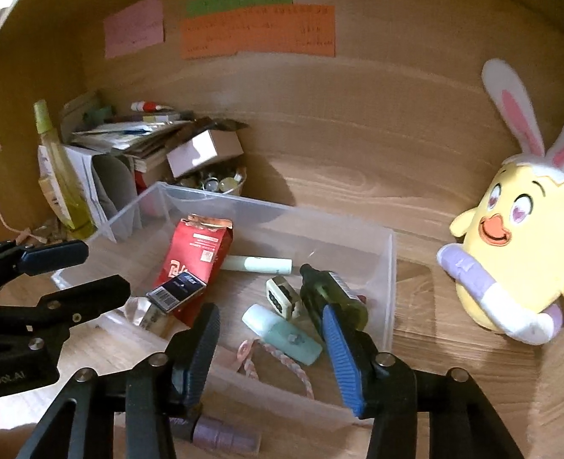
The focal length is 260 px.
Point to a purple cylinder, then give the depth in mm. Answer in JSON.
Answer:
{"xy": [226, 438], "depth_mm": 128}

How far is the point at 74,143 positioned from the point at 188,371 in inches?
15.40

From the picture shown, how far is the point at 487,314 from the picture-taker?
156 mm

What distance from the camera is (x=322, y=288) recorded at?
0.20m

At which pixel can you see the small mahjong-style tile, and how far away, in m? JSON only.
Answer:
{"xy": [282, 297], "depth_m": 0.217}

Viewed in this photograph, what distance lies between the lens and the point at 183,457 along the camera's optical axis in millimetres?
124

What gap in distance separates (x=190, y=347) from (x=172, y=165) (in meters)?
0.28

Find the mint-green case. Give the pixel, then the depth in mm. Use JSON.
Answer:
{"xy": [282, 334], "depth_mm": 198}

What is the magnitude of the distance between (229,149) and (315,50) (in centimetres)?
16.3

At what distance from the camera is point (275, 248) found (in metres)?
0.27

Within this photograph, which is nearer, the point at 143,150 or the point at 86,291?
the point at 86,291

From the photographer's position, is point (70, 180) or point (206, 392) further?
point (70, 180)

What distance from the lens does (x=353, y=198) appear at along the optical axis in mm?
336

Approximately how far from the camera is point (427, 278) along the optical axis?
0.27 meters

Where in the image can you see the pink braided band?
(287, 366)

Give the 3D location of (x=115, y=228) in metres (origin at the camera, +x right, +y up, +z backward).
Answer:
(-0.164, 0.003, -0.220)

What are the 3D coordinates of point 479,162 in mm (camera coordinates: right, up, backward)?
(239, 85, -240)

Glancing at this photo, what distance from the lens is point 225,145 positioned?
30.5 cm

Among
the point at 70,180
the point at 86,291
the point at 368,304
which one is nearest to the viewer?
the point at 86,291

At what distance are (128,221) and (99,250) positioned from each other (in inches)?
1.83

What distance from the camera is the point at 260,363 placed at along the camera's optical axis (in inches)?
7.53

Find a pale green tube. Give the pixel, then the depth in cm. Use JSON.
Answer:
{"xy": [256, 264], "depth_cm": 26.1}

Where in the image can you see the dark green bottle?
(333, 299)
